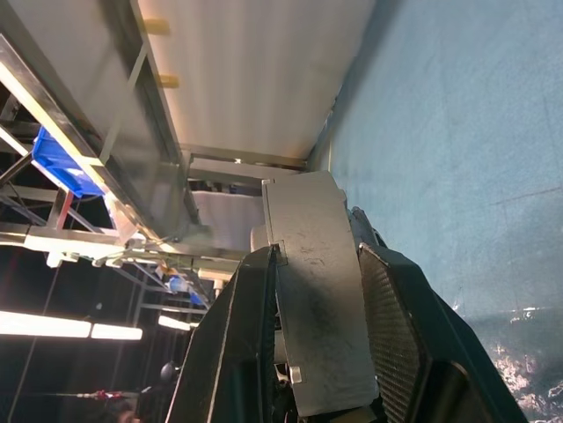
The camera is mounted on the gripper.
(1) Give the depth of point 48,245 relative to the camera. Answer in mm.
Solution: About 871 mm
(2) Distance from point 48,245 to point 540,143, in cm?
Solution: About 100.2 cm
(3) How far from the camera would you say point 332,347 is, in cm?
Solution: About 9.3 cm
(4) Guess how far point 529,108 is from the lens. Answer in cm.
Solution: About 21.8 cm
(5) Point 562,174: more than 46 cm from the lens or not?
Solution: No
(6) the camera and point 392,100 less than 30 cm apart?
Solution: No
